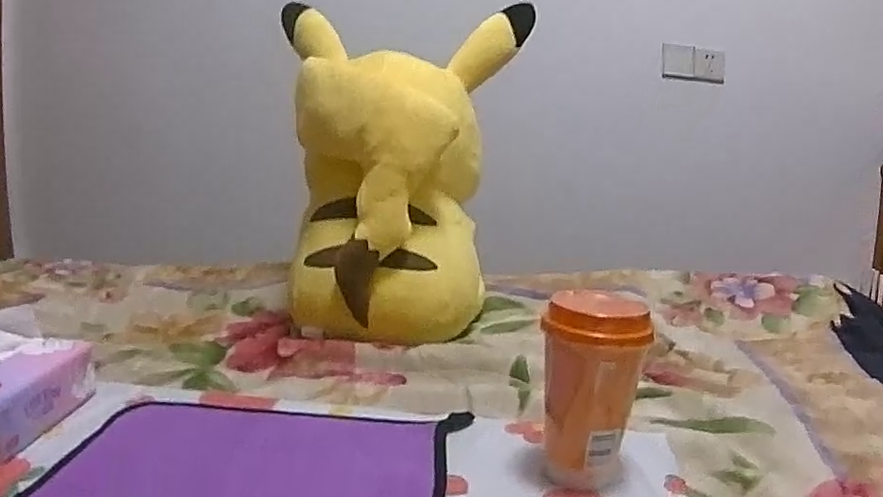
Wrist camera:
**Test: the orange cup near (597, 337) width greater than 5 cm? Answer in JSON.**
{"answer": true}

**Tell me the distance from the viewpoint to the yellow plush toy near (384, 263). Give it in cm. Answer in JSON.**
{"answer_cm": 82.9}

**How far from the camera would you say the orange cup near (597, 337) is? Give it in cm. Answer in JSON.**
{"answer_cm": 47.5}

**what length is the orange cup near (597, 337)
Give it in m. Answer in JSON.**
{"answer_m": 0.148}

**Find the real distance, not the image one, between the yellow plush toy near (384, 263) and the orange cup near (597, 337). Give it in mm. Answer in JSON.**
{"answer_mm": 398}

